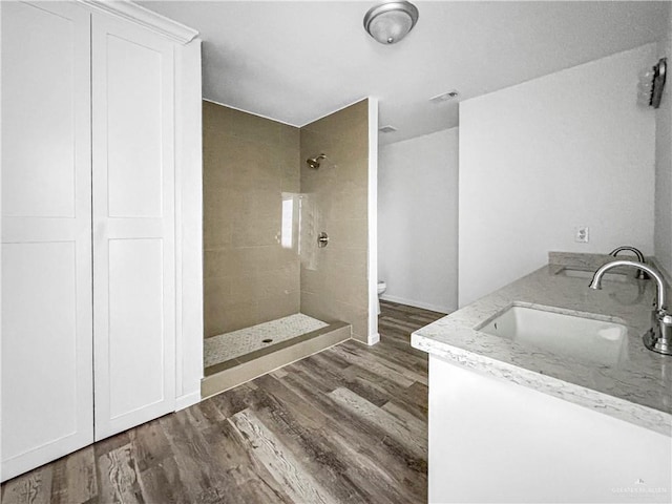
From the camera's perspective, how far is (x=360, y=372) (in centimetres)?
218

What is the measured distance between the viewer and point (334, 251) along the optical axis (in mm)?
3031

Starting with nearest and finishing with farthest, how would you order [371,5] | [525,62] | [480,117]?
[371,5] → [525,62] → [480,117]

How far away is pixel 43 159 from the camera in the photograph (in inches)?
51.5

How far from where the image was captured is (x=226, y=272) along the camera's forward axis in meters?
2.91

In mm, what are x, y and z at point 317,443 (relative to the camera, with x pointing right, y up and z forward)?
(-93, -973, 1443)

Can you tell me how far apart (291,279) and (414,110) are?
2.33 m

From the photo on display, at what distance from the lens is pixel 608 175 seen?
6.66 ft

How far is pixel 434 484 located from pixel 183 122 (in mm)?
2046

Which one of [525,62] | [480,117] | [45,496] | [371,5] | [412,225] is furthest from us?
[412,225]

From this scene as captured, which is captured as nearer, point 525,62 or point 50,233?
point 50,233

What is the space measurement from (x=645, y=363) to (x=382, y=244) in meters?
3.93

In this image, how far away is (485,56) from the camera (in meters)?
2.01

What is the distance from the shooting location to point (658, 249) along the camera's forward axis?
169 centimetres

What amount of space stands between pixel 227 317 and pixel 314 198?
5.18 ft

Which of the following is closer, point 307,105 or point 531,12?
point 531,12

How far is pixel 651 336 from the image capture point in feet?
2.35

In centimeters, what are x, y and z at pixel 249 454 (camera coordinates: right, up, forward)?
(-42, -98, 138)

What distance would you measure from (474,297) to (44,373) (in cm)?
302

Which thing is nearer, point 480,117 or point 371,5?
point 371,5

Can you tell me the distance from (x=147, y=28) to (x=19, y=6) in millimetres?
497

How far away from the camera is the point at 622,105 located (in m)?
1.97

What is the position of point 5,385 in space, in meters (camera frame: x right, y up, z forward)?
(-1.44, -0.59, 1.24)
